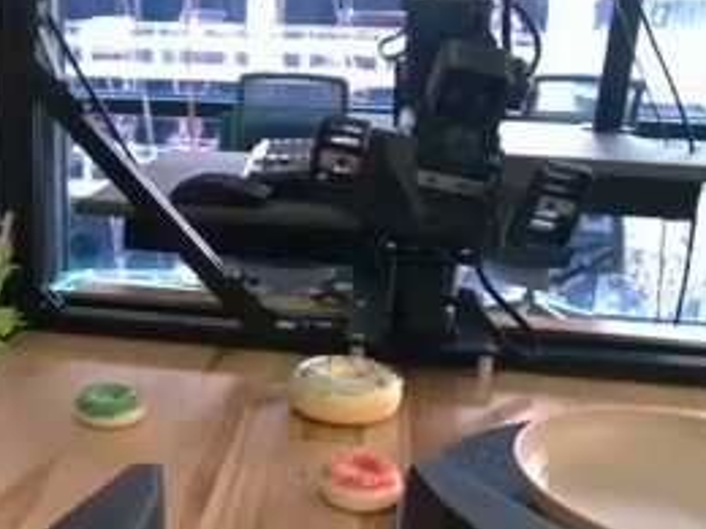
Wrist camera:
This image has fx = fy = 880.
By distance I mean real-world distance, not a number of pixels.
[INFO] distance between point x=308, y=28 and point x=278, y=359: 111.2 in
[INFO] point x=158, y=107 distance from point x=281, y=462: 120.9 in
[INFO] depth at point x=39, y=207: 28.8 in
[INFO] depth to point x=221, y=486: 20.2 in
[INFO] point x=281, y=462 depth (from camera): 21.8 in
[INFO] point x=308, y=28 z-depth: 134.2 in
[INFO] camera-to-point x=278, y=359 distance: 29.7 in
